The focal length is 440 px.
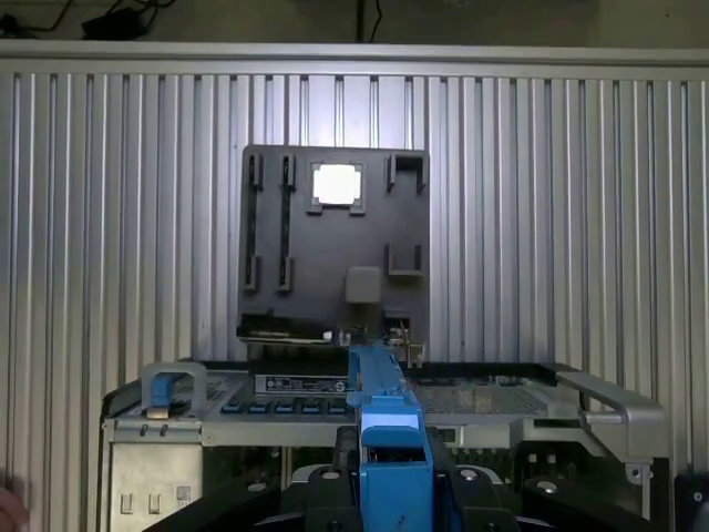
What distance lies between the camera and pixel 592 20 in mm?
1364

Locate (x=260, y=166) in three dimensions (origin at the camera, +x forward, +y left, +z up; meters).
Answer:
(0.461, 0.098, 0.110)

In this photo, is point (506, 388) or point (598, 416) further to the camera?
point (506, 388)

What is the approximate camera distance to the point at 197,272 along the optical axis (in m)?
0.479

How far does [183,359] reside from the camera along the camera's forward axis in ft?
1.520

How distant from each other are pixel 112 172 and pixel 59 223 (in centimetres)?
8.1

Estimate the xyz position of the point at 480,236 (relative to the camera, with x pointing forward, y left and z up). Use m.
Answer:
(0.488, -0.142, 0.039)

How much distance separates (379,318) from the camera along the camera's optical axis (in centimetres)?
47.1

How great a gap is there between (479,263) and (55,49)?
530 millimetres

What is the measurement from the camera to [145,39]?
131.2 cm

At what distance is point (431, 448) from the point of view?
12.1cm

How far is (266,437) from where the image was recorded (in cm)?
30.9

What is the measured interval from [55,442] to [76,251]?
21.2cm

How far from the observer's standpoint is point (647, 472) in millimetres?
314

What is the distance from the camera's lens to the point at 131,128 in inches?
18.93

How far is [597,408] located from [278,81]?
0.454m

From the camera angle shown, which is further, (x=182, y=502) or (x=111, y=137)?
(x=111, y=137)

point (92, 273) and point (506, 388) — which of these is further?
point (92, 273)

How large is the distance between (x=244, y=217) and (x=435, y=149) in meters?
0.223

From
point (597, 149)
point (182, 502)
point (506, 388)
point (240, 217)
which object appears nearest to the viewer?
point (182, 502)

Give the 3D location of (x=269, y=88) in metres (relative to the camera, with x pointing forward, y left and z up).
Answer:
(0.489, 0.095, 0.206)

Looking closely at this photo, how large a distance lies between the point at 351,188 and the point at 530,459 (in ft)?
1.109

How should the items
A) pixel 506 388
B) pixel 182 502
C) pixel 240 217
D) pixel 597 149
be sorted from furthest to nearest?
pixel 597 149 > pixel 240 217 > pixel 506 388 > pixel 182 502
